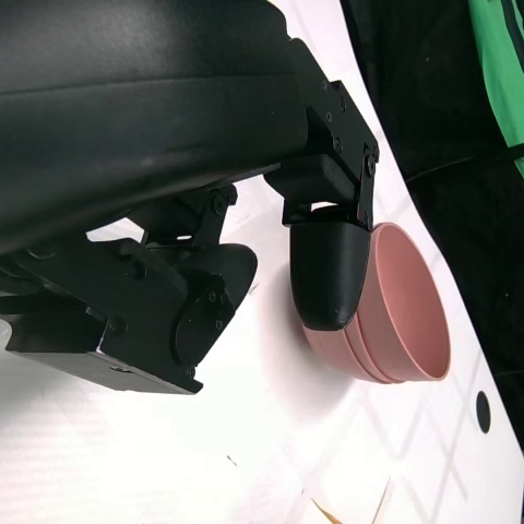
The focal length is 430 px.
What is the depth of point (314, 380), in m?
0.34
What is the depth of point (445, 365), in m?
0.33
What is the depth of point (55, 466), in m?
0.19
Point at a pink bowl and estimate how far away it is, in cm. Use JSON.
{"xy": [401, 310], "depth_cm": 37.0}
